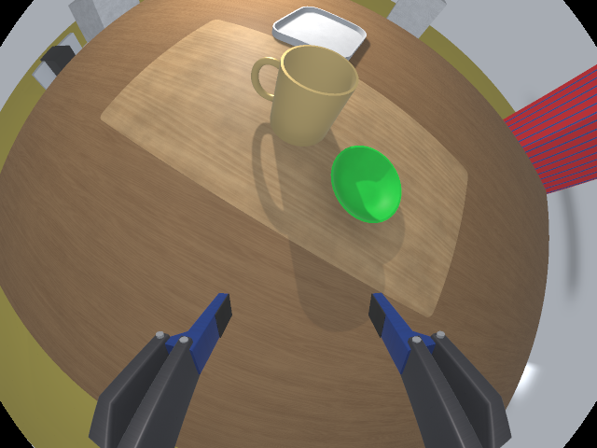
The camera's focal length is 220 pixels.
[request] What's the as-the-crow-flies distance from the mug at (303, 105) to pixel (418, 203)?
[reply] 234 millimetres
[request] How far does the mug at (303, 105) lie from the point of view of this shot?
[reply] 195 millimetres
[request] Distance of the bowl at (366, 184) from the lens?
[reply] 286 millimetres
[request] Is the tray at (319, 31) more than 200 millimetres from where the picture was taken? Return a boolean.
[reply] true
